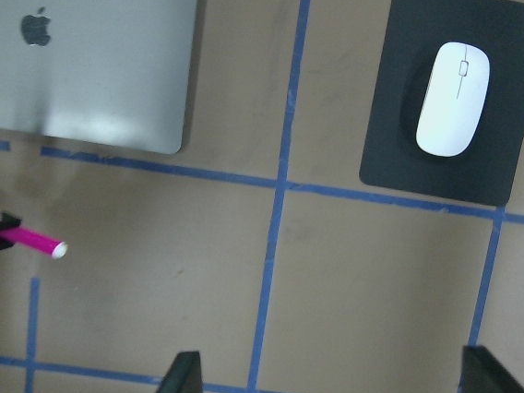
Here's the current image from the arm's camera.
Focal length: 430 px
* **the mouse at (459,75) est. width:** 58 mm
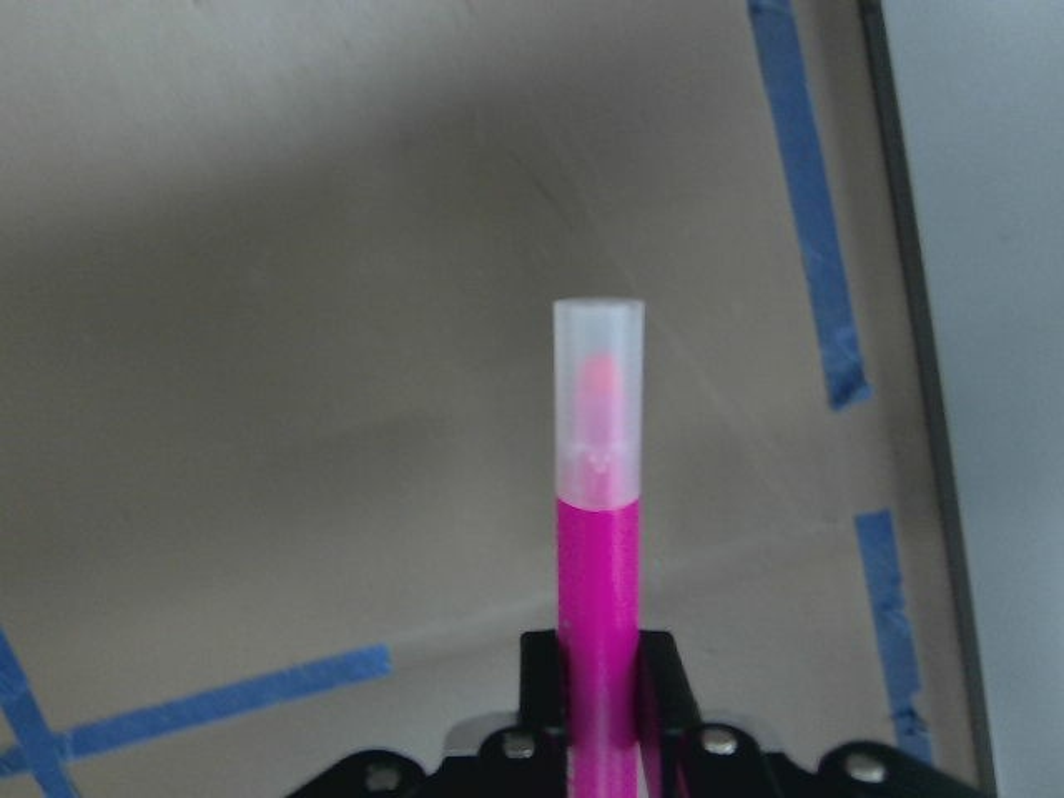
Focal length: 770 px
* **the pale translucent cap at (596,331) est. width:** 16 mm
